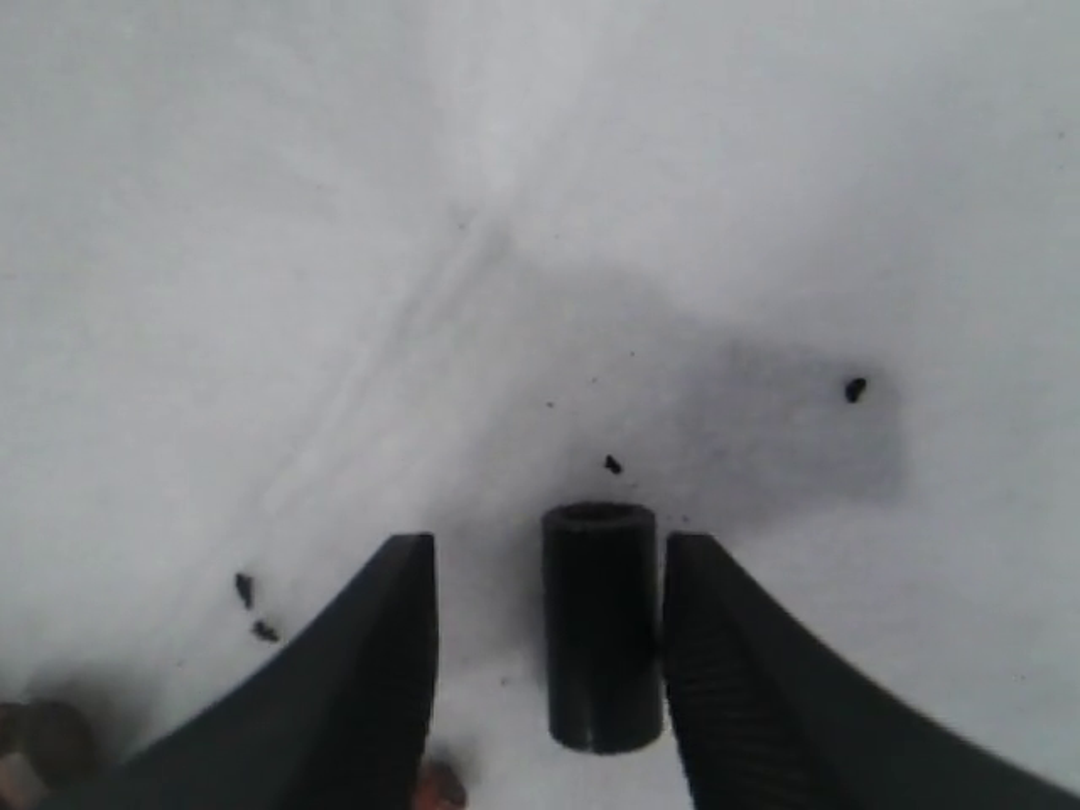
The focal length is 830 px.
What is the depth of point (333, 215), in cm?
13.1
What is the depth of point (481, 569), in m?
0.14
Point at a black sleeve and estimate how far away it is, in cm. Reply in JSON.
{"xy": [601, 628], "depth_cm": 12.2}
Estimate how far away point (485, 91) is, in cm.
13.3
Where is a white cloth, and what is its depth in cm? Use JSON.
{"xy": [255, 252], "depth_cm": 13.0}
